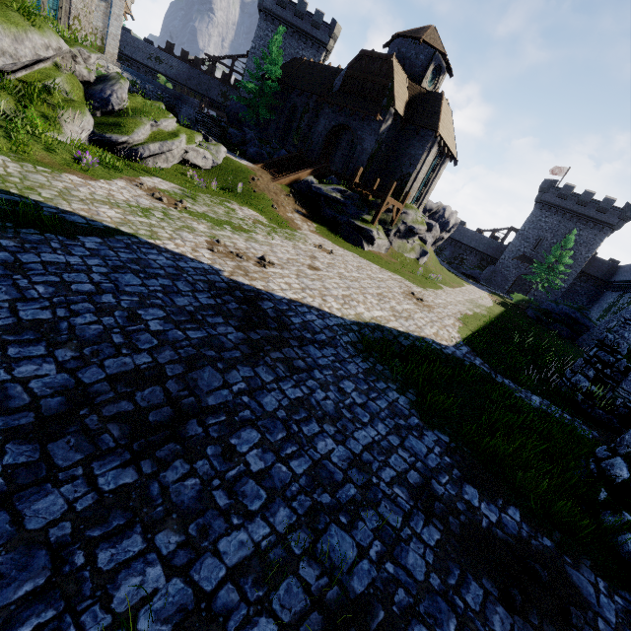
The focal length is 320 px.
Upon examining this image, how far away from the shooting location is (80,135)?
43.7ft

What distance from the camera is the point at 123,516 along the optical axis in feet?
9.77

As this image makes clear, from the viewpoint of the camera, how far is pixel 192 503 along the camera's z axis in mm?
3332

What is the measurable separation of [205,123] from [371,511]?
3286cm

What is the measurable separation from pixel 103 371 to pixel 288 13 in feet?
189

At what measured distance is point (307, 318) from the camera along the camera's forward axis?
8.06 m

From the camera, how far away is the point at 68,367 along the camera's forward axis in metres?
4.05

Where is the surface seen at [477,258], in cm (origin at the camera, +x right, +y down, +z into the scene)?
(2882, -1007, 5606)

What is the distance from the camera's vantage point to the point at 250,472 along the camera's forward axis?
3900 millimetres

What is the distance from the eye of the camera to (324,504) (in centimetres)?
397

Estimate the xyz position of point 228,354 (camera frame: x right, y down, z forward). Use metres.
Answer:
(-1.49, 0.66, 5.37)

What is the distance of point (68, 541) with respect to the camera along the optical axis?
8.73 feet

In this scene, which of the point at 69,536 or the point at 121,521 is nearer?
the point at 69,536

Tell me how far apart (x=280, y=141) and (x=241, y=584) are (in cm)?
3835

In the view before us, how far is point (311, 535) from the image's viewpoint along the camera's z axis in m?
3.55

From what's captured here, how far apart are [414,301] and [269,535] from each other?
1298cm

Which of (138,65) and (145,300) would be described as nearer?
(145,300)

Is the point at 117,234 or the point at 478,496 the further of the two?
the point at 117,234

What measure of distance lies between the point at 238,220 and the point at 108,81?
1032 cm

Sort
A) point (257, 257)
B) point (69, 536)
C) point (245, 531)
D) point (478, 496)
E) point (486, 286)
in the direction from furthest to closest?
point (486, 286) > point (257, 257) > point (478, 496) > point (245, 531) > point (69, 536)

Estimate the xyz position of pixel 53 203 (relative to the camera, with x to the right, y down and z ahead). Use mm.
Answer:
(-6171, -2638, 7438)

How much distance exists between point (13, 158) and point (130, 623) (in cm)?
1180

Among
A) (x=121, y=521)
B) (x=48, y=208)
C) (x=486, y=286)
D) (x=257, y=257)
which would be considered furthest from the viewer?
(x=486, y=286)
